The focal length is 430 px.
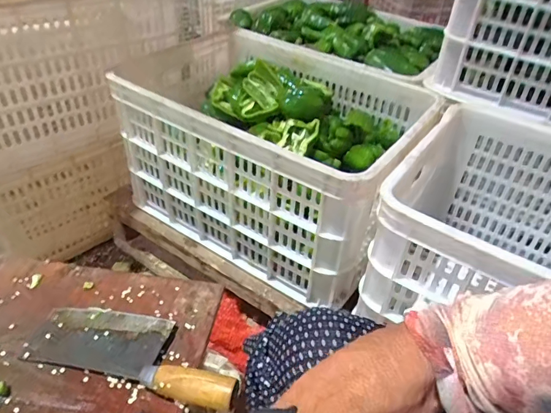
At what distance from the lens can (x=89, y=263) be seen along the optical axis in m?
1.054

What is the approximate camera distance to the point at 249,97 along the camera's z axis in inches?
34.83

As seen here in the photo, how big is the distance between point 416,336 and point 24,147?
2.659 feet

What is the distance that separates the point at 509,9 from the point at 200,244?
2.200ft

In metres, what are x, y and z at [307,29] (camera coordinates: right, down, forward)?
(0.079, -0.428, 1.045)

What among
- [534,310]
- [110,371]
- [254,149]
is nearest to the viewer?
[534,310]

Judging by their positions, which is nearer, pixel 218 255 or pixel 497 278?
pixel 497 278

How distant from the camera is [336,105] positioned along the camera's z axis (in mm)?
933

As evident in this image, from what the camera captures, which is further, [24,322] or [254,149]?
[254,149]

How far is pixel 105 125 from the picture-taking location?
0.919m

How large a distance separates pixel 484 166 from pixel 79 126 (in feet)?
2.582

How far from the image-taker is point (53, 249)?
0.999 m

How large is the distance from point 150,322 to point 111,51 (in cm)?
57.3

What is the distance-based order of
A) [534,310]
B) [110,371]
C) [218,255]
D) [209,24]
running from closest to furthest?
1. [534,310]
2. [110,371]
3. [218,255]
4. [209,24]

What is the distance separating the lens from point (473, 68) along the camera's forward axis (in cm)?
75.0

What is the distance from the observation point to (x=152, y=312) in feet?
1.768

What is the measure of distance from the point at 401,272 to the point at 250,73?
1.756ft

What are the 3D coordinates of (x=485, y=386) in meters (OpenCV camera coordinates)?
(0.130, 0.111, 0.265)

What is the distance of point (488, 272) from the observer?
48.0 centimetres

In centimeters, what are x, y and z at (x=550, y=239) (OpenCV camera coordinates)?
(50.0, 6.0, 77.6)

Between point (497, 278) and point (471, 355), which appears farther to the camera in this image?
point (497, 278)

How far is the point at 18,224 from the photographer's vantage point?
0.902m

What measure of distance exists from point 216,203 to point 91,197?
386 mm
